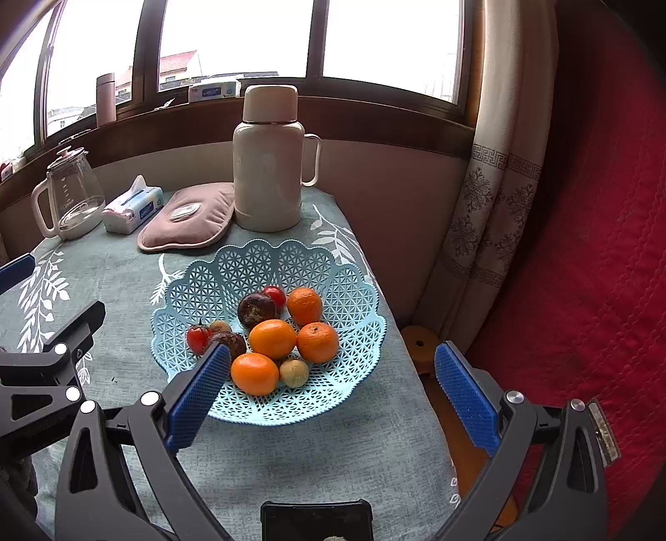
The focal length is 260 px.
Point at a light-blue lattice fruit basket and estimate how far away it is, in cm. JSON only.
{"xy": [334, 274], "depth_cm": 28.8}
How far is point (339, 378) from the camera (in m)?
0.20
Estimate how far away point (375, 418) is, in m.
0.19
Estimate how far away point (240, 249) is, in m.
0.29
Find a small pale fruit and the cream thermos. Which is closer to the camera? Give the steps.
Small pale fruit: at (294, 373), depth: about 20.3 cm
Cream thermos: at (268, 165), depth: about 36.4 cm
Compare the depths: 20.3 < 36.4
Answer: small pale fruit
